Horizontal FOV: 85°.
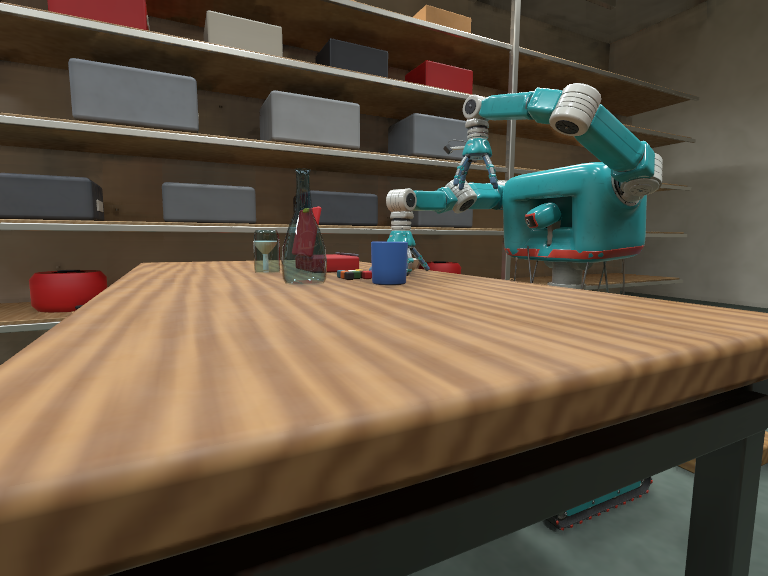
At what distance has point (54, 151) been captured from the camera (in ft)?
9.576

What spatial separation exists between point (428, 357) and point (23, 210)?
9.525ft

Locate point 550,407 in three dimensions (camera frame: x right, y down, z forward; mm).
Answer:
(130, 93, 324)

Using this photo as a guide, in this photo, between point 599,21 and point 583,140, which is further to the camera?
point 599,21

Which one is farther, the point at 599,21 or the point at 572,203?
the point at 599,21

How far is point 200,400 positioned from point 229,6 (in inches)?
138.46

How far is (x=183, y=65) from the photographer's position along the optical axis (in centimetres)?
282.0

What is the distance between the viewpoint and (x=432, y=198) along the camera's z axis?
1.298 metres

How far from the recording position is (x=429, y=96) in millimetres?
3410

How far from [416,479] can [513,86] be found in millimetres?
3932

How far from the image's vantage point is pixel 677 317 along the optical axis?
0.584 m

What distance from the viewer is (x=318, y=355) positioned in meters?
0.386

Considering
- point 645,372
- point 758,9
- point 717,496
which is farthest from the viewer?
point 758,9

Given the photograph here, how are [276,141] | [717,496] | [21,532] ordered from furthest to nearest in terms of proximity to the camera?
[276,141] → [717,496] → [21,532]

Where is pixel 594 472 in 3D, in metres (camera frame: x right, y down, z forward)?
(0.205, 0.180, 0.406)

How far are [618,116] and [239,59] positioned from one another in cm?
492.7

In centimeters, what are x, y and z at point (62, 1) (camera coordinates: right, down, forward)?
(-179.8, -160.2, 232.8)

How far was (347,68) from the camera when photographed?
10.137 ft

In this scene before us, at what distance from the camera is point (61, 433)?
230mm

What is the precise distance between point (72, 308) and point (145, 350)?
2.729m

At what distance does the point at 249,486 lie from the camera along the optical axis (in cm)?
22.4

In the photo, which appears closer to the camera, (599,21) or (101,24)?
(101,24)

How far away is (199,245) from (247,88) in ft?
4.250
